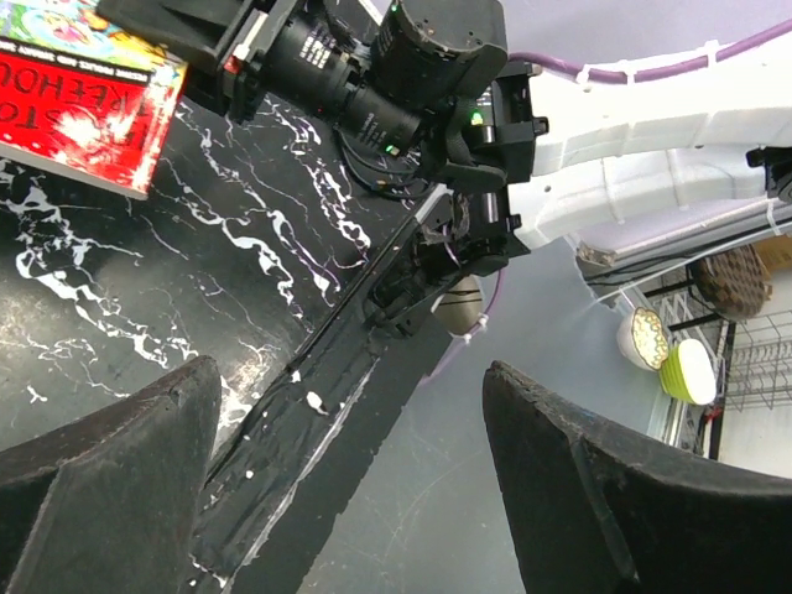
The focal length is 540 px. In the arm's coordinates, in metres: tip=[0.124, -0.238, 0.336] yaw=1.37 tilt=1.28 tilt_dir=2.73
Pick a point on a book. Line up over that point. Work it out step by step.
Book: pixel (19, 79)
Going straight down, the gripper lands at: (106, 443)
Error right in the picture ≈ -0.100 m
Error up in the picture ≈ 0.183 m
Picture right, in the arm's axes = (cos(yaw), sin(yaw)) = (cos(1.37), sin(1.37)) = (0.199, 0.980)
Picture up, in the arm's axes = (-sin(yaw), cos(yaw)) = (-0.980, 0.199)
Move = error right · picture right + error up · picture up = -0.100 · (0.199, 0.980) + 0.183 · (-0.980, 0.199) = (-0.199, -0.062) m
New position = tip + move = (0.124, -0.238) + (-0.199, -0.062) = (-0.075, -0.300) m
Distance to move = √((-0.199)² + (-0.062)²) = 0.208 m
Lined up before moving (within 0.02 m)? 0.208 ≥ 0.02, so no
